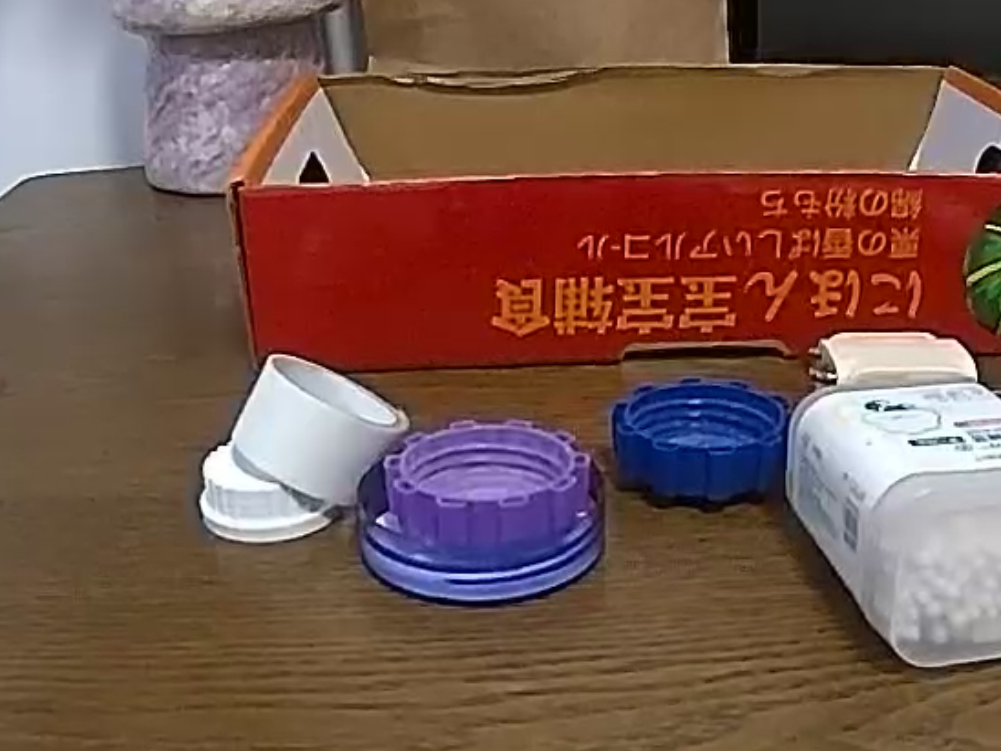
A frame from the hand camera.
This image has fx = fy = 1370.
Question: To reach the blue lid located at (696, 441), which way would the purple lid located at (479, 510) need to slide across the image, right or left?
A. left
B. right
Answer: B.

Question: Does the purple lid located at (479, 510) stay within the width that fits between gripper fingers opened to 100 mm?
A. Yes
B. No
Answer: A.

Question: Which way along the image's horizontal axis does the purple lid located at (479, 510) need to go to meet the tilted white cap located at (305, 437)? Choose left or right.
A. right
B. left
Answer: B.

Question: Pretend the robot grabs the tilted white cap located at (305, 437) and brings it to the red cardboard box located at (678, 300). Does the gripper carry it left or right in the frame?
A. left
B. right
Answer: B.

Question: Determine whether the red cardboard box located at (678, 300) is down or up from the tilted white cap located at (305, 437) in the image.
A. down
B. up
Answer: B.

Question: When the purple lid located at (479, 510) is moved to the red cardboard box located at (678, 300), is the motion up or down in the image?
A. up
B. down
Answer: A.

